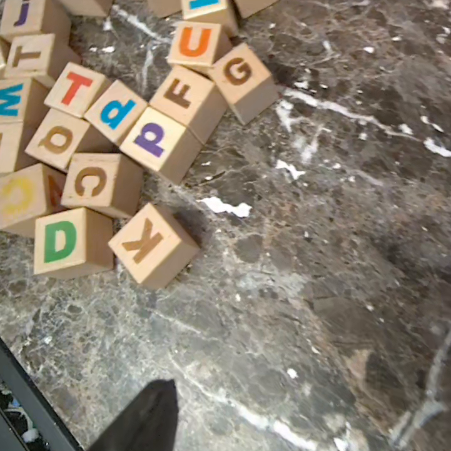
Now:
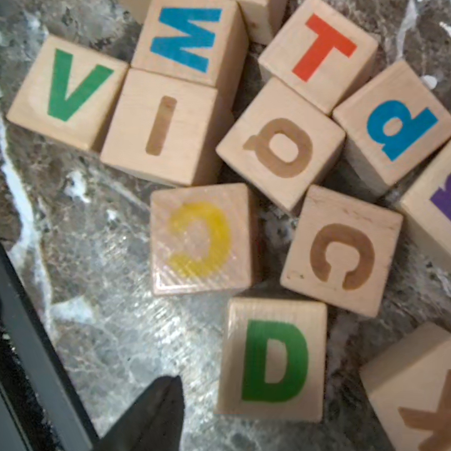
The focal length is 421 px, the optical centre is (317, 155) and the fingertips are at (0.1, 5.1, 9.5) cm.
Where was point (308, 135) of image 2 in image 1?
[70, 130]
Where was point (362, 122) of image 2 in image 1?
[97, 116]
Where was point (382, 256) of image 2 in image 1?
[110, 175]
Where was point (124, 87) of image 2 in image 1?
out of view
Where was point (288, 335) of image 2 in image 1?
[65, 226]
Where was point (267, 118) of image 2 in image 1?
[49, 128]
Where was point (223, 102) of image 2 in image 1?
[33, 129]
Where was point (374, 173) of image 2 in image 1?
[108, 139]
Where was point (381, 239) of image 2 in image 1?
[109, 168]
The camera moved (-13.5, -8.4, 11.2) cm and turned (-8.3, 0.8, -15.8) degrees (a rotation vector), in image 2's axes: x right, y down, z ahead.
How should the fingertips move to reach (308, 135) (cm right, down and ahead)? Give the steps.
Same point in image 1: (70, 130)
Lens distortion: small
Without the rotation = (70, 130) rotated by (8.3, -0.8, 15.8) degrees = (80, -2)
Disparity in x = 80 - 308 = -228 px
Pixels from centre = 80 - 317 = -237 px
Depth = (focal length · move right - pixels from centre · move ahead) / disparity = (421 · (-13.5) - (-237) · 11.2) / (-228) = (-5683.5 - (-2654.4)) / (-228) = -3029.1 / (-228) = 13.3 cm
Right of the camera = (x - centre x) · depth / focal length = (308 - 317) · 13.3 / 421 = -0.3 cm
Down from the camera = (y - centre y) · depth / focal length = (135 - 155) · 13.3 / 421 = -0.6 cm
Offset = (right, down, depth) - fingertips = (-0.3, -0.6, 13.3) - (0.1, 5.1, 9.5) = (-0.4, -5.7, 3.8) cm
Would closing now pinch that exact spot? no
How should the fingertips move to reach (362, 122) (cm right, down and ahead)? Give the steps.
Same point in image 1: (97, 116)
Lens distortion: small
Without the rotation = (97, 116) rotated by (8.3, -0.8, 15.8) degrees = (110, -9)
Disparity in x = 110 - 362 = -252 px
Pixels from centre = 110 - 317 = -207 px
Depth = (focal length · move right - pixels from centre · move ahead) / disparity = (421 · (-13.5) - (-207) · 11.2) / (-252) = (-5683.5 - (-2318.4)) / (-252) = -3365.1 / (-252) = 13.4 cm
Right of the camera = (x - centre x) · depth / focal length = (362 - 317) · 13.4 / 421 = 1.4 cm
Down from the camera = (y - centre y) · depth / focal length = (122 - 155) · 13.4 / 421 = -1.1 cm
Offset = (right, down, depth) - fingertips = (1.4, -1.1, 13.4) - (0.1, 5.1, 9.5) = (1.3, -6.2, 3.9) cm
Would closing now pinch that exact spot? no
